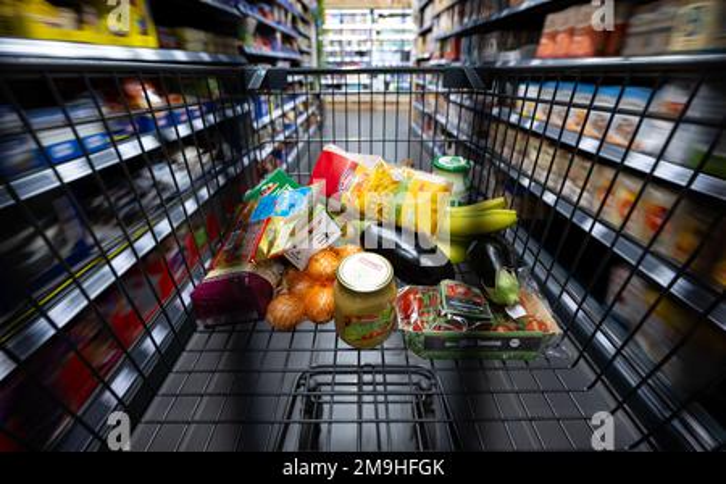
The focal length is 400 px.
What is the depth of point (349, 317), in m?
0.550
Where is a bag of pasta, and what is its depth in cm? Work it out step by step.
Position in the image: (383, 189)
Endpoints: (315, 166), (442, 210)
Span in the image = sqrt((442 - 315)^2 + (210 - 166)^2) = 134 px
Real span ≈ 27.3 cm
Depth = focal length * real span / span in the image = 400 * 27.3 / 134 = 81.5 cm
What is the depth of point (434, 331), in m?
0.566
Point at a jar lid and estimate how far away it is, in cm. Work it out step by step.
Position in the image: (365, 271)
Endpoints: (337, 271), (392, 271)
Span in the image = 392 - 337 = 55 px
Real span ≈ 7.7 cm
Depth = focal length * real span / span in the image = 400 * 7.7 / 55 = 56.0 cm
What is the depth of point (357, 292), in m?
0.533
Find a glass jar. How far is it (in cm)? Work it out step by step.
Position in the image: (365, 300)
Endpoints: (363, 347), (365, 252)
Span in the image = sqrt((365 - 363)^2 + (347 - 252)^2) = 95 px
Real span ≈ 13.2 cm
Depth = focal length * real span / span in the image = 400 * 13.2 / 95 = 55.6 cm
